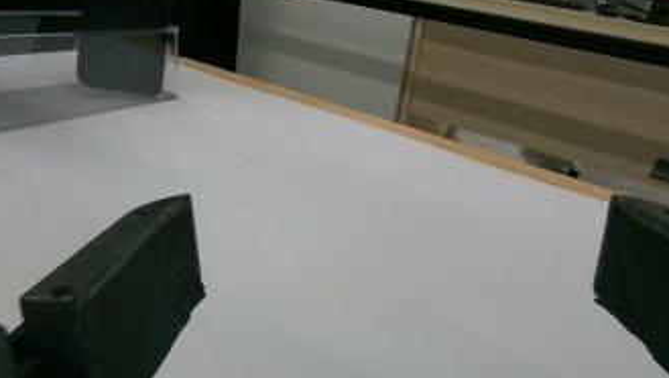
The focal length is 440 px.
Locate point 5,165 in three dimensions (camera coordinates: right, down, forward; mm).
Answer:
(-227, -16, 315)

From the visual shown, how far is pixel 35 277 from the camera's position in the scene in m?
0.220

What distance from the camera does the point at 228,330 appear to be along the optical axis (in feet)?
0.669

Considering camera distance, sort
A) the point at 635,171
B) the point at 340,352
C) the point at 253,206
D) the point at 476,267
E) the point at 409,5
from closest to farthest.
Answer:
the point at 340,352, the point at 476,267, the point at 253,206, the point at 409,5, the point at 635,171

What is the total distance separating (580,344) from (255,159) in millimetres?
267

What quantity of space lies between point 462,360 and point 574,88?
1297mm

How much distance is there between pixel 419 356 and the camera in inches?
7.92

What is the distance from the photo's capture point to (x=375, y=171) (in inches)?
14.92

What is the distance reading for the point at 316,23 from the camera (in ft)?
5.330

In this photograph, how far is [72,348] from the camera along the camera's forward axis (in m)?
0.058

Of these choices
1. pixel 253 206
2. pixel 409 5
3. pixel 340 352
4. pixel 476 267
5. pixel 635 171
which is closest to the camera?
pixel 340 352

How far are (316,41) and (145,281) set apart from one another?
167.5 cm

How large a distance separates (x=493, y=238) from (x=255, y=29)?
1677 millimetres

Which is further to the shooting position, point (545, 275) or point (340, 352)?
point (545, 275)

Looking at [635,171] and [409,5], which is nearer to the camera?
[409,5]

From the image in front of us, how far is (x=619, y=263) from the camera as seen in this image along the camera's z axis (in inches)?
3.37

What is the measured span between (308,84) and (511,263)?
153.7 centimetres

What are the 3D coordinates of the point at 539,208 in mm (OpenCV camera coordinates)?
(167, 16, 351)

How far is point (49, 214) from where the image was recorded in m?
0.269

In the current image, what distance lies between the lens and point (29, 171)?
0.312 m

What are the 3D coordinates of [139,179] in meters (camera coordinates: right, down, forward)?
(-0.138, -0.007, 0.320)

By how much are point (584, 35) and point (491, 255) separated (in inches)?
34.50

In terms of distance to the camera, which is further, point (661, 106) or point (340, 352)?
point (661, 106)
